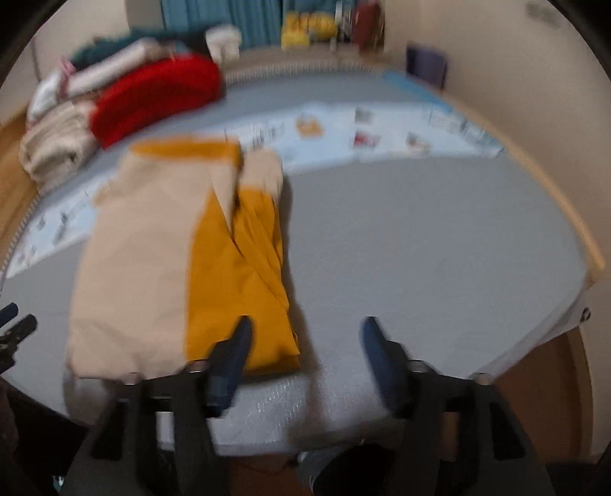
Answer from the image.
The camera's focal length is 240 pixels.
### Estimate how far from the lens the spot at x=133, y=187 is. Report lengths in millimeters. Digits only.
250

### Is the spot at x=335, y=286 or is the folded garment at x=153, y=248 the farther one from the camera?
spot at x=335, y=286

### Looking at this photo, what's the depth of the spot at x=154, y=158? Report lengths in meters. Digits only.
0.274

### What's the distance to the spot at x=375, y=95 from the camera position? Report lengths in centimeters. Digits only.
61.6

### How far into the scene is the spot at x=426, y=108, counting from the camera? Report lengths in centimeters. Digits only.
56.0

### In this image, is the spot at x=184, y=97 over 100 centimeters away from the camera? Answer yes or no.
no

